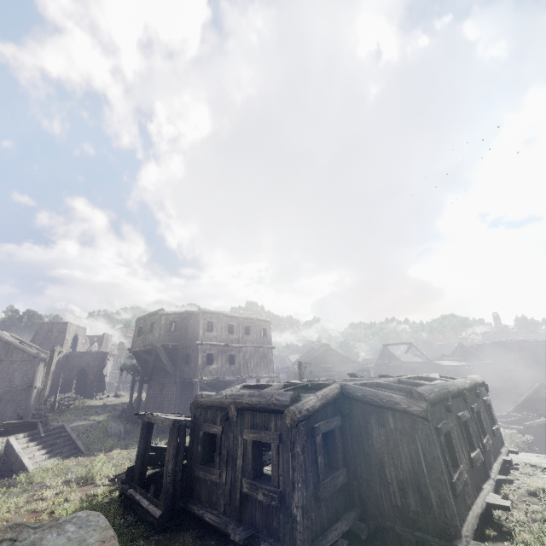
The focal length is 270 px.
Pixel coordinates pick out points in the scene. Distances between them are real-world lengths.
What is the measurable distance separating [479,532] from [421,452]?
2.70 meters

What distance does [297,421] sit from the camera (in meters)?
6.50

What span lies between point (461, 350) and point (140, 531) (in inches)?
2178

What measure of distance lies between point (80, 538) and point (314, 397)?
205 inches

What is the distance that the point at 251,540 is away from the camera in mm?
6312

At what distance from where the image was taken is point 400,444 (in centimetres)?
695

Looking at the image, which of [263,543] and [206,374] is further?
[206,374]

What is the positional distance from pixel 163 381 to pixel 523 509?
23340 millimetres

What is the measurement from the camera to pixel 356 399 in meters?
8.05

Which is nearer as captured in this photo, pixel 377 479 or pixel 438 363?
pixel 377 479

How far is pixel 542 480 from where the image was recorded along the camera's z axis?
9992 mm

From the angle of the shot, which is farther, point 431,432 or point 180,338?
point 180,338

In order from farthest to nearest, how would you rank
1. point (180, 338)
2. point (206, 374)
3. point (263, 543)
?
point (180, 338) → point (206, 374) → point (263, 543)

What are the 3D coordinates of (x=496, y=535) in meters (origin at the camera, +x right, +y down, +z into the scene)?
(5.69, 6.67, 6.94)

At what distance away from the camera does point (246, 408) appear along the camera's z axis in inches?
306

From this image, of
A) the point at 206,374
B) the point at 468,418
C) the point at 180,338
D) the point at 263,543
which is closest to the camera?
the point at 263,543

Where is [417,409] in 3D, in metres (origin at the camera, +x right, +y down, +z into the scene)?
(3.63, 3.44, 6.85)

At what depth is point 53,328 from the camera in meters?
42.1

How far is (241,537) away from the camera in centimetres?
624

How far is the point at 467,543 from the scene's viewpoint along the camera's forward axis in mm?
5754

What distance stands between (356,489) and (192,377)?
56.1 ft

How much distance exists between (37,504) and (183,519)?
6.04 meters

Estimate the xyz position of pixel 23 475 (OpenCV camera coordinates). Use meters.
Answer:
(-11.70, 9.50, 12.80)
